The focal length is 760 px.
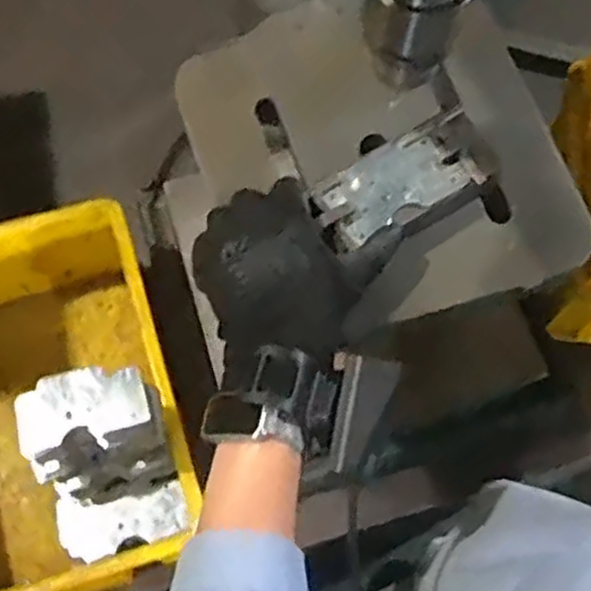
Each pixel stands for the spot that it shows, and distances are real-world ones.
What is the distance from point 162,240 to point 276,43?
0.938ft

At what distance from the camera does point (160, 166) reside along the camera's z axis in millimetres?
817

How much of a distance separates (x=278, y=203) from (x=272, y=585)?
227mm

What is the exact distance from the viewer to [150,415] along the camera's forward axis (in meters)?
0.551

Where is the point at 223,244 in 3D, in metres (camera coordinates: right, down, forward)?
(-0.044, -0.030, 0.464)

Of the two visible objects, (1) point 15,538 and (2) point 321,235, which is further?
(1) point 15,538

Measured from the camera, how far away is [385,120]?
0.573 metres

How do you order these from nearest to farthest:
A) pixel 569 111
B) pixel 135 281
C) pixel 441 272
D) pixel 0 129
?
1. pixel 441 272
2. pixel 135 281
3. pixel 569 111
4. pixel 0 129

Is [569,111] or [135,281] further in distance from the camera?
[569,111]

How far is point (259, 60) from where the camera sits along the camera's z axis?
0.588m

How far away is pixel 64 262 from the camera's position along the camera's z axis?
2.636 ft

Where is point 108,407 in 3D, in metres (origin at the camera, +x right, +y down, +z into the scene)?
(-0.139, 0.083, 0.553)

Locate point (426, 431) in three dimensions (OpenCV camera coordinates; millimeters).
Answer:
(129, 134, 741)

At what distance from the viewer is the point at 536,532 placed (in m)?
0.477

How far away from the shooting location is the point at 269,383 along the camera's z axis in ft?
1.328

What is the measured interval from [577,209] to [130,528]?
43.5 centimetres

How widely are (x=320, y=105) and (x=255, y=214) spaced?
5.98 inches

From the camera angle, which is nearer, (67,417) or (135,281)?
(67,417)

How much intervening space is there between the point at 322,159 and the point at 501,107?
138 mm

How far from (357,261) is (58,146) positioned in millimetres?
532

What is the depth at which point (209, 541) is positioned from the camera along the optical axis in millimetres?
382

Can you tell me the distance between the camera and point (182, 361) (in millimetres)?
775

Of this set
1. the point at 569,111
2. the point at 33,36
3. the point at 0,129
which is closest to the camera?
the point at 569,111
